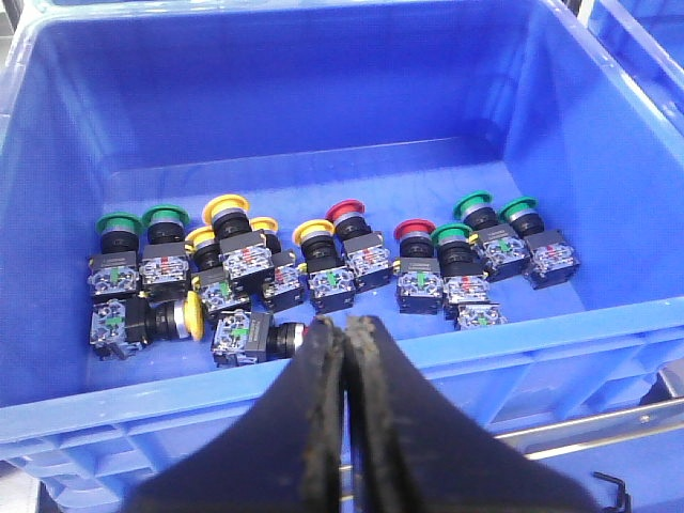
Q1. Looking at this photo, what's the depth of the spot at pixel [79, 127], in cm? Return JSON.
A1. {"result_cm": 44.5}

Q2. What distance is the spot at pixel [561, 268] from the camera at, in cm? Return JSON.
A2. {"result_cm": 43.4}

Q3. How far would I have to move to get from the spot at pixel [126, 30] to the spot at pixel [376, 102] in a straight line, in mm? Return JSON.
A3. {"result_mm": 227}

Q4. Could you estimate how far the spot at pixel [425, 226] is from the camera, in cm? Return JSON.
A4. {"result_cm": 45.4}

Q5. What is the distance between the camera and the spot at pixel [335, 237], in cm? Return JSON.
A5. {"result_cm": 46.8}

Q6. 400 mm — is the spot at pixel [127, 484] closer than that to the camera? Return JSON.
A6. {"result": true}

